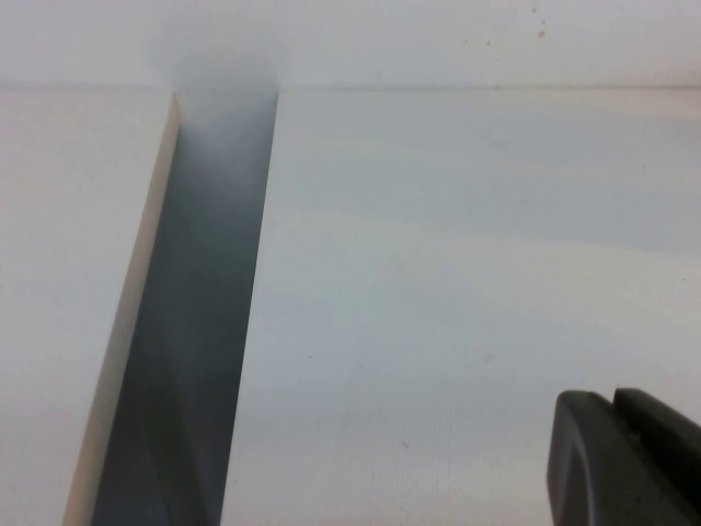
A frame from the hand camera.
- How far into the scene is the spot at pixel 125,146, counting from the camera, in cm? Don't use digits.
- forty-six centimetres
- How far does the spot at pixel 517,356 lie from the point of view of this shot, in cm? Don't use digits.
- thirty-two centimetres
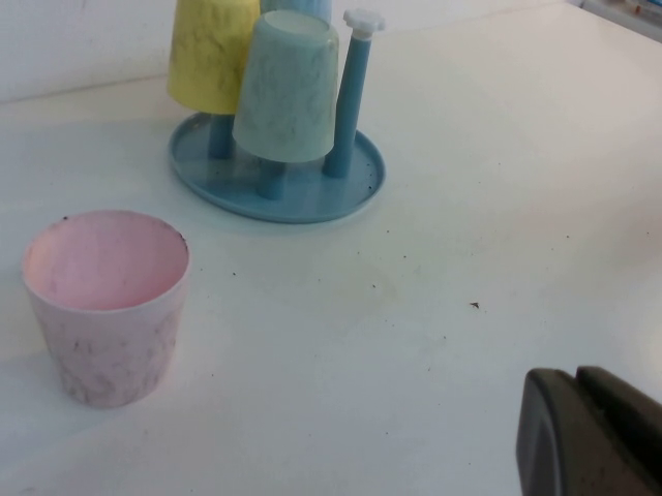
- How far into the scene is the spot at pixel 481,45, counting from the camera, in cm? Don't use digits.
- seventy-nine centimetres
- How far does the spot at pixel 172,451 lie from the point of view of this shot, in cm? Don't use digits.
- thirty-one centimetres
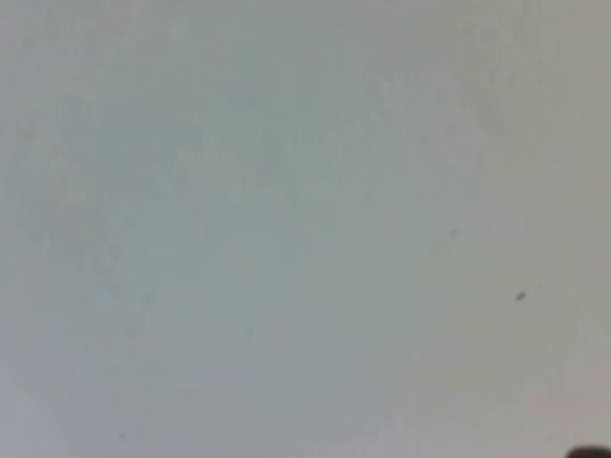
- How far into the scene is the spot at pixel 610,264, counting from the camera, in cm? Don't use digits.
- thirty-two centimetres
- How far does the spot at pixel 360,277 lie from the point of view of this shot, in cm? Don't use digits.
- thirty-two centimetres
